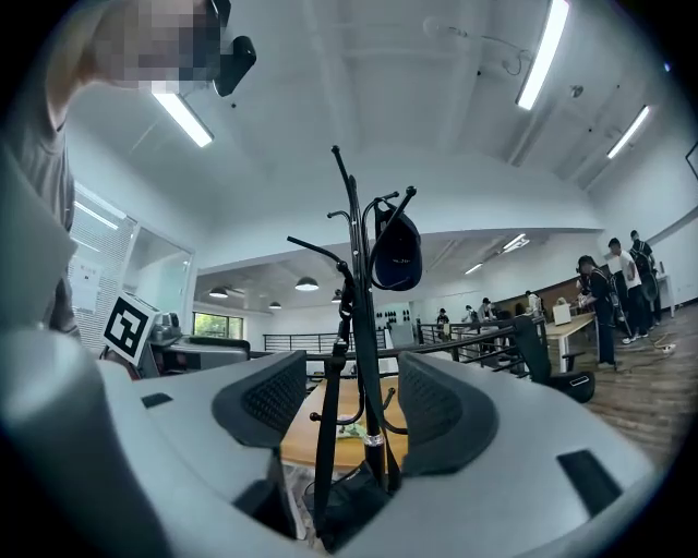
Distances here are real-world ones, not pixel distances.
Input: The point at (360, 137) from the point at (380, 145), distance?
Output: 1.1 feet
Input: The point at (221, 183) from the point at (404, 126), distance?
Output: 9.9 feet
Input: The point at (338, 219) from the point at (242, 179), distance?
Output: 6.3 feet
Input: the depth at the point at (490, 213)?
Output: 5.5 feet
